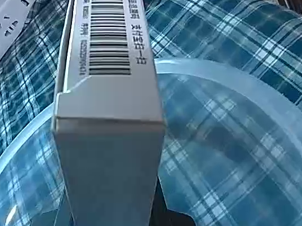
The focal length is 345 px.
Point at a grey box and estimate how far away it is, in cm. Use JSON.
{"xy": [108, 139], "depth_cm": 5.9}
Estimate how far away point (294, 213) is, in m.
0.120
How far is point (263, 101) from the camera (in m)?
0.123
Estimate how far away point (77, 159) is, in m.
0.062
